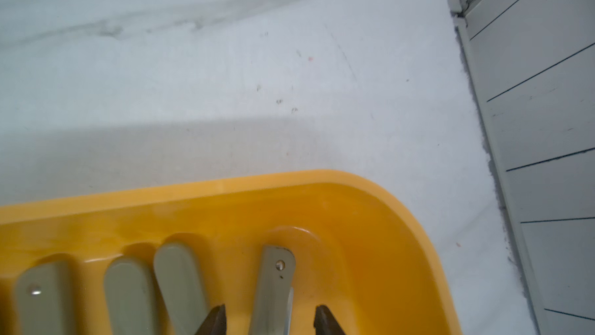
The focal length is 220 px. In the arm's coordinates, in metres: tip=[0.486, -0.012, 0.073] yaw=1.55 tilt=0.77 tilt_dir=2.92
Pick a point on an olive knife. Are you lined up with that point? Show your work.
Olive knife: at (276, 267)
Going straight down, the gripper lands at: (261, 305)
Offset right in the picture ≈ 0.009 m
Offset up in the picture ≈ 0.018 m
Picture right, in the arm's axes = (cos(yaw), sin(yaw)) = (cos(1.55), sin(1.55)) = (0.021, 1.000)
Picture up, in the arm's axes = (-sin(yaw), cos(yaw)) = (-1.000, 0.021)
Move = offset right * picture right + offset up * picture up = 0.009 * (0.021, 1.000) + 0.018 * (-1.000, 0.021) = (-0.018, 0.009) m
Target = tip + move = (0.486, -0.012) + (-0.018, 0.009) = (0.468, -0.003) m
Distance to move = sqrt((-0.018)^2 + 0.009^2) = 0.02012 m
Lined up (within 0.02 m)? 0.02012 >= 0.02, so no
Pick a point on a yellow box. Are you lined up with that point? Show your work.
Yellow box: at (373, 200)
Going straight down, the gripper lands at: (261, 305)
Offset right in the picture ≈ 0.040 m
Offset up in the picture ≈ 0.046 m
Picture right, in the arm's axes = (cos(yaw), sin(yaw)) = (cos(1.55), sin(1.55)) = (0.021, 1.000)
Picture up, in the arm's axes = (-sin(yaw), cos(yaw)) = (-1.000, 0.021)
Move = offset right * picture right + offset up * picture up = 0.040 * (0.021, 1.000) + 0.046 * (-1.000, 0.021) = (-0.045, 0.041) m
Target = tip + move = (0.486, -0.012) + (-0.045, 0.041) = (0.441, 0.029) m
Distance to move = sqrt((-0.045)^2 + 0.041^2) = 0.061 m
Lined up (within 0.02 m)? 0.061 >= 0.02, so no
